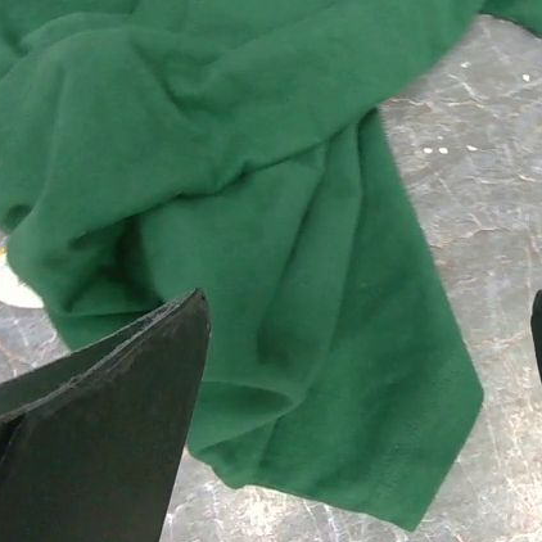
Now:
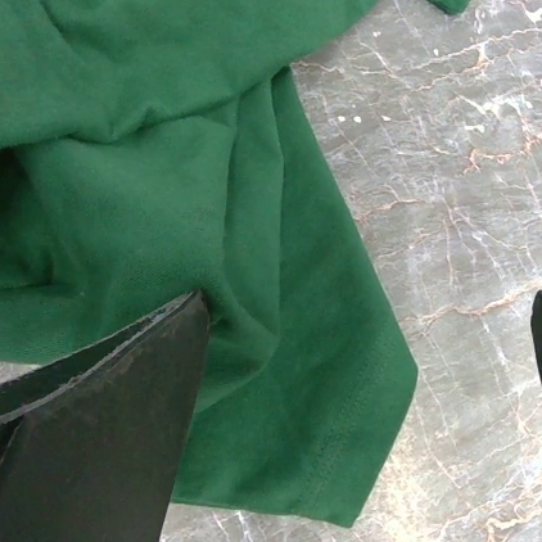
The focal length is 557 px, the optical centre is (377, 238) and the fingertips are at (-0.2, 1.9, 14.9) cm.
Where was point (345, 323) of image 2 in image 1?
[416, 345]
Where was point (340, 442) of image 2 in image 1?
[405, 456]
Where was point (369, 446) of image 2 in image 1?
[430, 461]
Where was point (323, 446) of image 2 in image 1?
[389, 457]
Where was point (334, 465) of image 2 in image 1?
[399, 475]
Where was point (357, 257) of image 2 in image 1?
[429, 284]
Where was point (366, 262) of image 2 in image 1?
[438, 289]
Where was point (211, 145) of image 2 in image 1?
[289, 190]
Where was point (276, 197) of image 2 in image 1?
[349, 231]
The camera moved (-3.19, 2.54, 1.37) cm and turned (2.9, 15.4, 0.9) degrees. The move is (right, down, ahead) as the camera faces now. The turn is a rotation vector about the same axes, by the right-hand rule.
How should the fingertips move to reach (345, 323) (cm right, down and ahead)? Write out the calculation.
Same point in image 1: (416, 345)
Lens distortion: small
Corrected for the turn = (416, 345) rotated by (-2.9, -15.4, -0.9) degrees = (266, 377)
Shift in x = 266 − 345 = -79 px
Pixels from centre = 266 − 377 = -111 px
Depth = (focal length × move right − pixels from centre × move ahead) / shift = (557 × (-3.19) − (-111) × 1.37) / (-79) = (-1776.83 − (-152.07)) / (-79) = -1624.76 / (-79) = 20.6 cm
Right of the camera = (x − centre x) × depth / focal length = (345 − 377) × 20.6 / 557 = -1.2 cm
Down from the camera = (y − centre y) × depth / focal length = (323 − 238) × 20.6 / 557 = 3.1 cm
Offset = (right, down, depth) − fingertips = (-1.2, 3.1, 20.6) − (-0.2, 1.9, 14.9) = (-1.0, 1.2, 5.7) cm
Between the fingers? no
